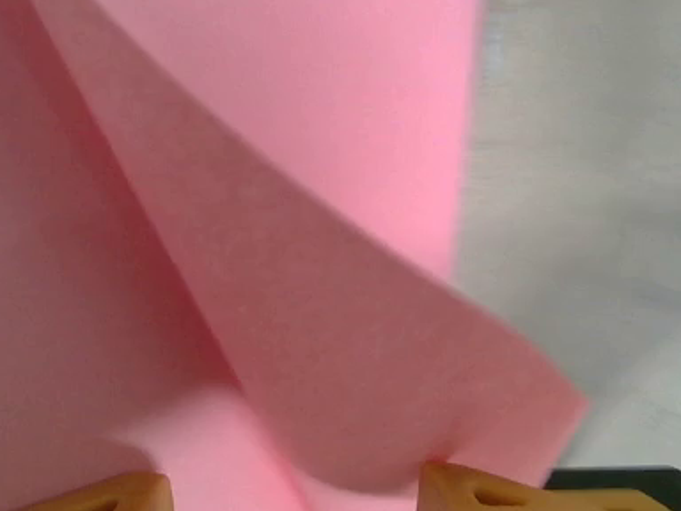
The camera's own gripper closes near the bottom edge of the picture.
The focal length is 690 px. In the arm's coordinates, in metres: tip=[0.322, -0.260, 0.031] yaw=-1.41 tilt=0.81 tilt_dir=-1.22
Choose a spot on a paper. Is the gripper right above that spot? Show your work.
Paper: at (256, 36)
Spot straight below the gripper: (221, 452)
Offset right in the image: about 0.006 m
Offset up in the image: about 0.060 m
Image right, in the arm's axes = (cos(yaw), sin(yaw)) = (cos(-1.41), sin(-1.41)) = (0.160, -0.987)
Image up, in the arm's axes = (-sin(yaw), cos(yaw)) = (0.987, 0.160)
Move = offset right * image right + offset up * image up = 0.006 * (0.160, -0.987) + 0.060 * (0.987, 0.160) = (0.060, 0.004) m
Goal = tip + move = (0.322, -0.260) + (0.060, 0.004) = (0.382, -0.256) m
Length of the move = sqrt(0.060^2 + 0.004^2) = 0.060 m
Lined up (within 0.02 m)? 0.060 >= 0.02, so no
